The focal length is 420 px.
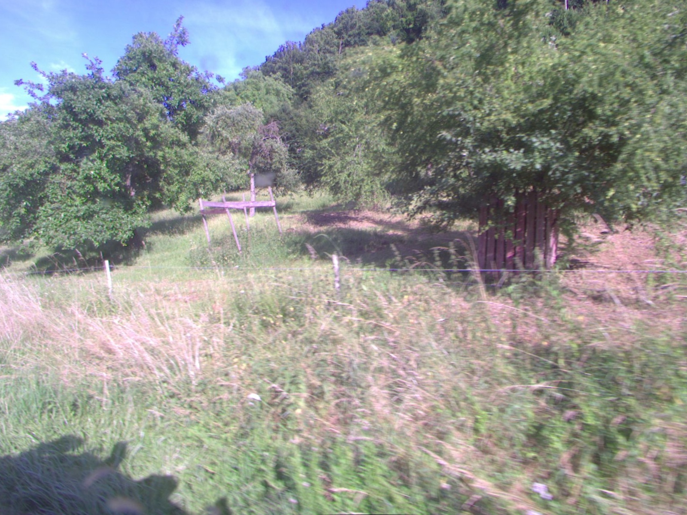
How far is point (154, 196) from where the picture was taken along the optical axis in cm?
1830

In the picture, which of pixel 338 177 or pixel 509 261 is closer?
pixel 509 261

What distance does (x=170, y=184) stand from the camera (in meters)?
17.2

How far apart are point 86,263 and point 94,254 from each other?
3.23 ft

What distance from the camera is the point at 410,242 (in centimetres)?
1293

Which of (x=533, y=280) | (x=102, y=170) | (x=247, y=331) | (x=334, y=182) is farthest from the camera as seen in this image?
(x=334, y=182)

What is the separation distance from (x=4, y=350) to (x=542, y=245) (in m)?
8.86

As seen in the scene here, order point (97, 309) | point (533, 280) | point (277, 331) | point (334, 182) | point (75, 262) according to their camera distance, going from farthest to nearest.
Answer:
point (75, 262) → point (334, 182) → point (533, 280) → point (97, 309) → point (277, 331)

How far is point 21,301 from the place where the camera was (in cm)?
755

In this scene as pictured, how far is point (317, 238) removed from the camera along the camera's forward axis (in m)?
14.0

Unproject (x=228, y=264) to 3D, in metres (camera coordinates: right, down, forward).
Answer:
(-3.12, 0.19, 11.74)

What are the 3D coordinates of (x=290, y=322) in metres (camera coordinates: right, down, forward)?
(-0.64, 0.76, 5.16)

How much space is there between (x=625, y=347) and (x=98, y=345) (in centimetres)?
658

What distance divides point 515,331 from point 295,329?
3209 mm

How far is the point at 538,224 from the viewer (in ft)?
30.2

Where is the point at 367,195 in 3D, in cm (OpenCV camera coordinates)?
(97, -229, 1634)

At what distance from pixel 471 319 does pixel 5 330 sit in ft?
23.1

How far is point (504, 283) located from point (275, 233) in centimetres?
818

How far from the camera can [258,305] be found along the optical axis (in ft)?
18.8

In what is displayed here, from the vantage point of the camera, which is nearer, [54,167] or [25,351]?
[25,351]

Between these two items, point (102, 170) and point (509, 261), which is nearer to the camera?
point (509, 261)

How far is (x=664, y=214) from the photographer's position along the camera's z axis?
601 centimetres

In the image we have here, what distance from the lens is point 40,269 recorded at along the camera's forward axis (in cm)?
1770
